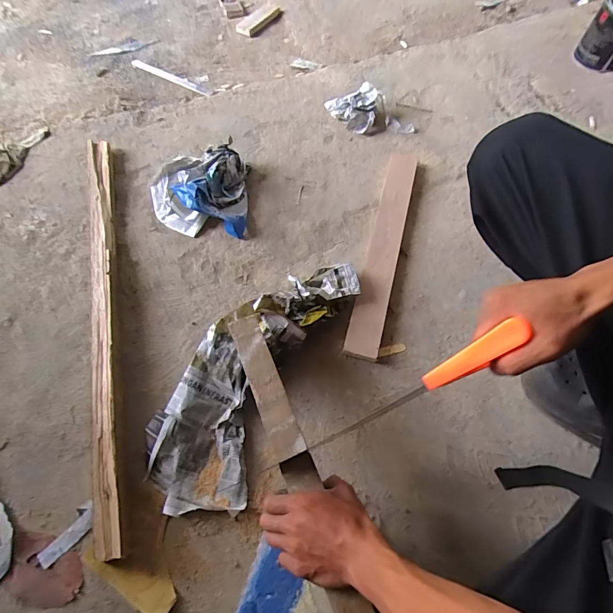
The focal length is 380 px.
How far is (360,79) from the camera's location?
95.2 cm

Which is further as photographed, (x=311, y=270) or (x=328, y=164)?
(x=328, y=164)

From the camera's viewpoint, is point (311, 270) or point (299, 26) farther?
point (299, 26)

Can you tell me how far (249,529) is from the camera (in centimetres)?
52.3

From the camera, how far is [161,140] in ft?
2.791

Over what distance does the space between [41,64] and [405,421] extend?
4.158ft

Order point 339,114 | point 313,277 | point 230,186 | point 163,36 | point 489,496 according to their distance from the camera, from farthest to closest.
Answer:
point 163,36, point 339,114, point 230,186, point 313,277, point 489,496

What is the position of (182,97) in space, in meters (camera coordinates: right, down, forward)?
(-0.308, -0.519, 0.943)

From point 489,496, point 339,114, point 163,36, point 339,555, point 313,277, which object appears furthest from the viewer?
point 163,36

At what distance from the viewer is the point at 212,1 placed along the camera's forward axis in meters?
1.155

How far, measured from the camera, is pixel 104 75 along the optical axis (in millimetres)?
1002

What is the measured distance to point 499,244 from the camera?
0.495m

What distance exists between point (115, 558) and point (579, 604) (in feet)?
1.650

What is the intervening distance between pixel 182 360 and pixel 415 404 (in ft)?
1.271

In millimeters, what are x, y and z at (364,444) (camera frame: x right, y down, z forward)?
(88, 207, 571)

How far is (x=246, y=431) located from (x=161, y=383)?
163 millimetres

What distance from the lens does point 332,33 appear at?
43.43 inches

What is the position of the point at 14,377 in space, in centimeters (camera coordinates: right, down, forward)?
(-47.6, 11.6, 62.0)

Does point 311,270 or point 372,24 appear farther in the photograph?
point 372,24

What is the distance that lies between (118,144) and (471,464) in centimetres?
92.9

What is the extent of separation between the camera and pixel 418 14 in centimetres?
115.2

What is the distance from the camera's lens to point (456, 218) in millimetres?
763

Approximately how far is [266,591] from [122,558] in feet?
0.669
